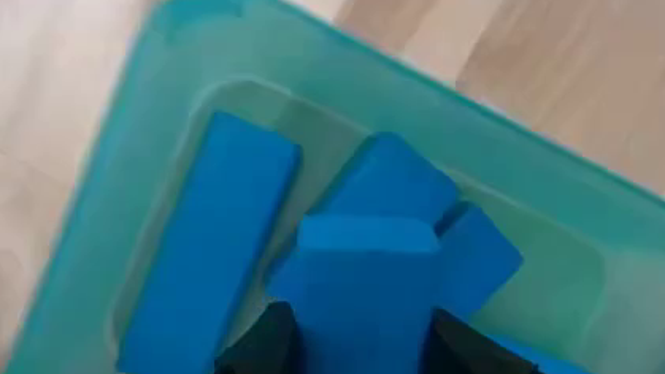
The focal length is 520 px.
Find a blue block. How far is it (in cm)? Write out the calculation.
Pixel: (219, 222)
Endpoints: (163, 237), (249, 273)
Size in the image = √((249 − 163)² + (273 − 237)²) = 93 px
Physical size ≈ 2.9 cm
Depth = focal length × physical size / size in the image = 520 × 2.9 / 93 = 16.2 cm
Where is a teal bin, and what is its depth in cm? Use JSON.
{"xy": [643, 293], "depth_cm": 20.0}
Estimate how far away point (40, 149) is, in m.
0.17
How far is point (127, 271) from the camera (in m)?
0.18
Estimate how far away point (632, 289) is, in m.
0.20
